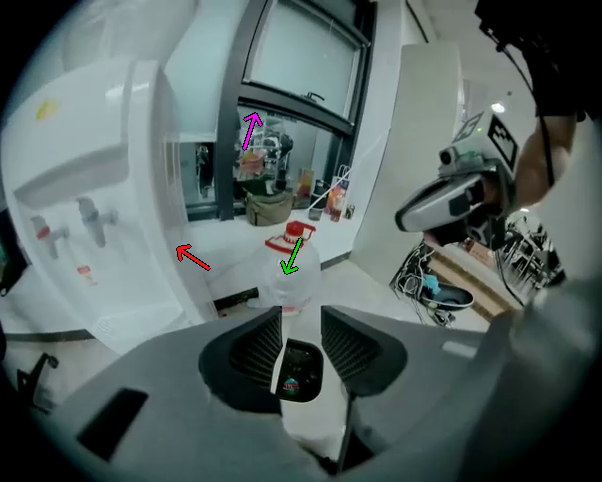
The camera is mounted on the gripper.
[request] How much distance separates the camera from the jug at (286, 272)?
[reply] Approximately 45.9 centimeters.
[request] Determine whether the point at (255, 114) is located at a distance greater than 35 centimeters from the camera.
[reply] Yep.
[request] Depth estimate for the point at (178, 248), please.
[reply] The point at (178, 248) sits about 22.4 centimeters away.
